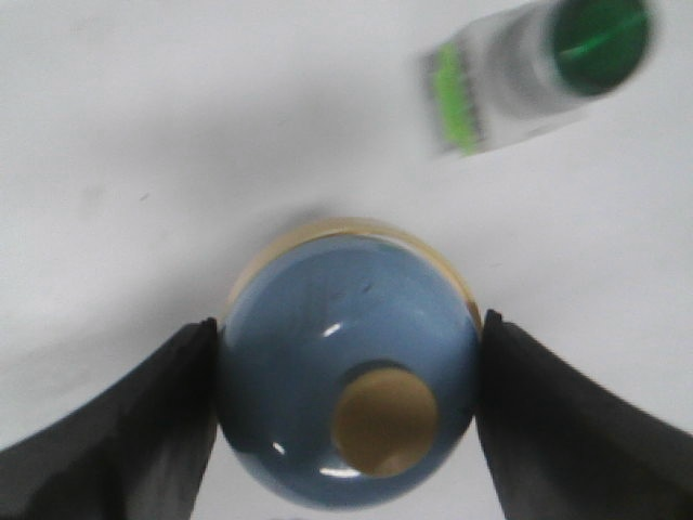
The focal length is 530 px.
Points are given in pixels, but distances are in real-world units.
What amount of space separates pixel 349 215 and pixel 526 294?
0.253 ft

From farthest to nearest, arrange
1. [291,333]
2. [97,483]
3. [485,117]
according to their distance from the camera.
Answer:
[485,117] > [291,333] > [97,483]

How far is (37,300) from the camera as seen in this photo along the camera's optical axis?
0.563ft

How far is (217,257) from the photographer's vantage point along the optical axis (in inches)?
7.19

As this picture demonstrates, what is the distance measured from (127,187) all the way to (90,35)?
4.9 cm

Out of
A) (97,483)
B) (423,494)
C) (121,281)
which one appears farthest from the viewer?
(423,494)

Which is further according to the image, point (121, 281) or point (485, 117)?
point (121, 281)

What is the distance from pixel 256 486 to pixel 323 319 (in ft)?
0.39

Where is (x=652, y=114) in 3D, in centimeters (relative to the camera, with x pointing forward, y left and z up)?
(21.5, -12.2, 4.9)

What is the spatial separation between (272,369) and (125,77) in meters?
0.12

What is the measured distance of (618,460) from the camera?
70 millimetres

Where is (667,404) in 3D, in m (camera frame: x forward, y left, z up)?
(0.223, -0.134, -0.070)

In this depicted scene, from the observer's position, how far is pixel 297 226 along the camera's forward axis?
0.617 feet

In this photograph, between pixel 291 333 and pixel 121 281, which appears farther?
pixel 121 281

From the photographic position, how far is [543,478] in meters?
0.09

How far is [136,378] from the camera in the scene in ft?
0.29

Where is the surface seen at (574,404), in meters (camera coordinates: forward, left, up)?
(0.081, -0.034, -0.025)

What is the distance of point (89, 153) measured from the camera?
0.17 m

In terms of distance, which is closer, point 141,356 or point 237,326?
point 237,326

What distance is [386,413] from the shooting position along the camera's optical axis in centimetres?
9.2

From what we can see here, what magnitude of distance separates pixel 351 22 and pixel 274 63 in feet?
0.10

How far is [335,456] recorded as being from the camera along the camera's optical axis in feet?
0.31

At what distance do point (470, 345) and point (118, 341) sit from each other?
0.404ft
